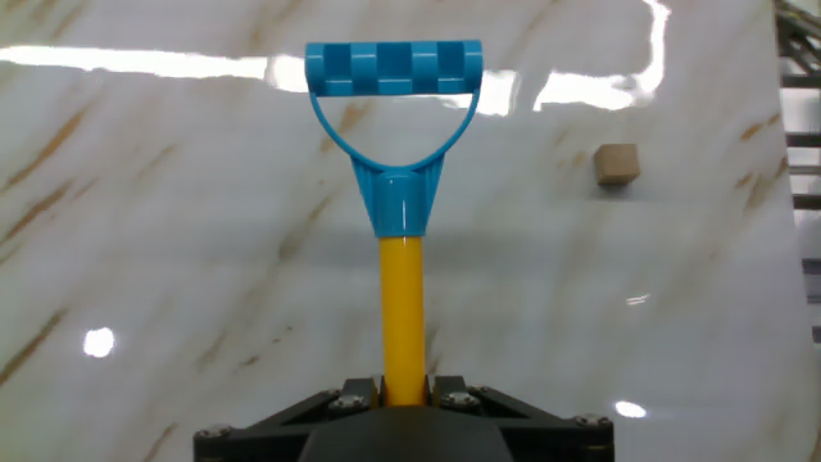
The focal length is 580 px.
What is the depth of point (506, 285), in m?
0.337
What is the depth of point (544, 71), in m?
0.366
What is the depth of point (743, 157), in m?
0.354
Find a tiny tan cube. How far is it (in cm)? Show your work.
Position in the image: (617, 155)
Opposite edges: (617, 144), (617, 184)
Apparent size = 184 − 144 = 40 px
True size ≈ 2.3 cm
Distance = focal length × true size / apparent size = 580 × 2.3 / 40 = 33.4 cm
